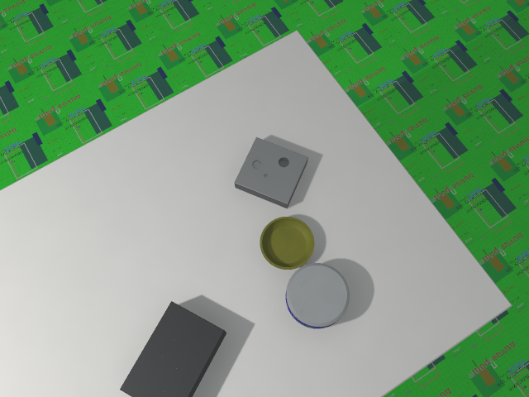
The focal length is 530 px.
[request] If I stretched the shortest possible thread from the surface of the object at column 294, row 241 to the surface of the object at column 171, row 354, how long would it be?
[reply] Around 11.0 centimetres.
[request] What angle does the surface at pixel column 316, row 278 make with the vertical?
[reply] Around 90°.
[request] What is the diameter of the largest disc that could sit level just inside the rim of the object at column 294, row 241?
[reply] Around 7.1 centimetres.
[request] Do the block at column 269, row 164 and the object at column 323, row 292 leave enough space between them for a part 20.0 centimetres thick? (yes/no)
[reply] No.
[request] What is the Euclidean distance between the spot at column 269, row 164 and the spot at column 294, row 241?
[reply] Around 12.0 centimetres.
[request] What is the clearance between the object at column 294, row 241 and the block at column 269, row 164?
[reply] Around 1.7 centimetres.
